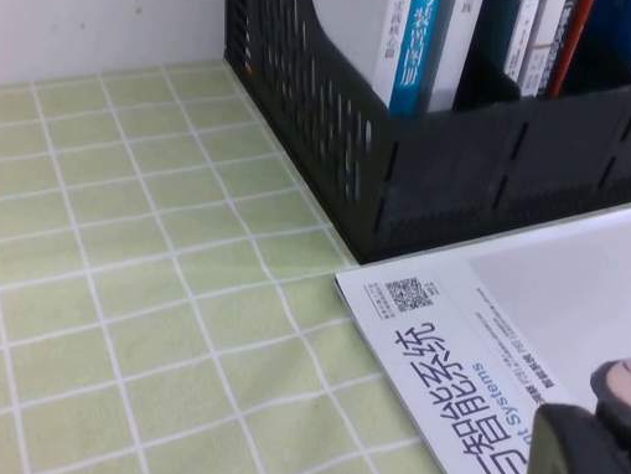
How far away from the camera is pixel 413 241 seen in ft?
1.442

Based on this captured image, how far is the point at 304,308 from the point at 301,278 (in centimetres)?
2.3

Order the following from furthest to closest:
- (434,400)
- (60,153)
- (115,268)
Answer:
(60,153) → (115,268) → (434,400)

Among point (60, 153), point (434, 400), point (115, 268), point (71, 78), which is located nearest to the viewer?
point (434, 400)

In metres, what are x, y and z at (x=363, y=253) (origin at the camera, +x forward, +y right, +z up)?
(0.433, 0.028, -0.010)

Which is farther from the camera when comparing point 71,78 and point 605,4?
point 71,78

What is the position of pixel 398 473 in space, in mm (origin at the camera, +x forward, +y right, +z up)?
(337, 37, -106)

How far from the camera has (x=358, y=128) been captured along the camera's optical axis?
0.411 m

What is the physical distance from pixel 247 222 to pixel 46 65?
212 mm

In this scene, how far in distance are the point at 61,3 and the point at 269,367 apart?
31.2cm

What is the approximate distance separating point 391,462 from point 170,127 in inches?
11.36

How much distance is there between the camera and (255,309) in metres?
0.402

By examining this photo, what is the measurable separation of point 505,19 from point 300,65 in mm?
128

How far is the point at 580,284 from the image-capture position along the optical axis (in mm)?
440

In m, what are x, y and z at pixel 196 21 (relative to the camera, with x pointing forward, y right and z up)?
(0.577, -0.090, 0.162)

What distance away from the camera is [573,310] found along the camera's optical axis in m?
0.424

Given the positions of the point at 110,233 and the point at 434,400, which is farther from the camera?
the point at 110,233

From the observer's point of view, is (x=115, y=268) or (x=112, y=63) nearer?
(x=115, y=268)

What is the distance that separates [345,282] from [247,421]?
0.106 m

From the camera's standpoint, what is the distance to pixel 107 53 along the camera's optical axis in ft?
1.846

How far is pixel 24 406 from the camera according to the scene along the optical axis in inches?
13.47

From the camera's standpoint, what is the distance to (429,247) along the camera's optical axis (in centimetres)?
45.0

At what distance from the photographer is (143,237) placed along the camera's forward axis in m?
0.436
